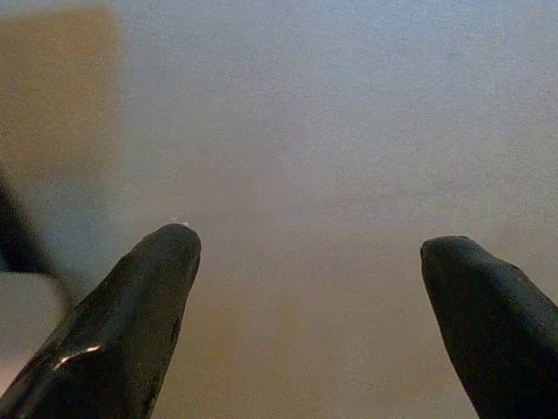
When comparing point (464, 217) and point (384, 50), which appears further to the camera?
point (464, 217)

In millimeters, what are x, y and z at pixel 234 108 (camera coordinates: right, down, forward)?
(-36, -77, 266)

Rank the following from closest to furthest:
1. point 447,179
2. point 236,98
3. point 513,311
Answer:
1. point 513,311
2. point 236,98
3. point 447,179

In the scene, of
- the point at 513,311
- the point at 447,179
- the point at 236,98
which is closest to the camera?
the point at 513,311

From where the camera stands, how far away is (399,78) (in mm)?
277

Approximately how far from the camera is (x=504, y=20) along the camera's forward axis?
0.27 m

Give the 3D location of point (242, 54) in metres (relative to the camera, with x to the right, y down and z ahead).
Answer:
(-0.027, -0.109, 0.246)

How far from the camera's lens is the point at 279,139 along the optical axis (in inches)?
11.27

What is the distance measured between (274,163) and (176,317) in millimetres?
223

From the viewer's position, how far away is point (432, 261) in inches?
3.78

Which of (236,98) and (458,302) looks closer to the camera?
(458,302)

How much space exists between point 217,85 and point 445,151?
0.21 meters

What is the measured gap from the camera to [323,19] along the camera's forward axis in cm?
24.3

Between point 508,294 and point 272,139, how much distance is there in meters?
0.23

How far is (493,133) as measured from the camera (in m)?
0.32

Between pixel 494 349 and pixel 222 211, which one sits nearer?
pixel 494 349

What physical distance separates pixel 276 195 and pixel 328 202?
0.164 ft

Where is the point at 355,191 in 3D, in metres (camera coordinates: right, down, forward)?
(0.067, -0.019, 0.330)

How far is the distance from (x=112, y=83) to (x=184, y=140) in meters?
0.06

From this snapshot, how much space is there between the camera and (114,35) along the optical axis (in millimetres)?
226

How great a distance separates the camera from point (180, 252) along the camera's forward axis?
0.288ft

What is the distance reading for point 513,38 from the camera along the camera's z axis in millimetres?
274

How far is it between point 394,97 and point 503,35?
0.298 ft
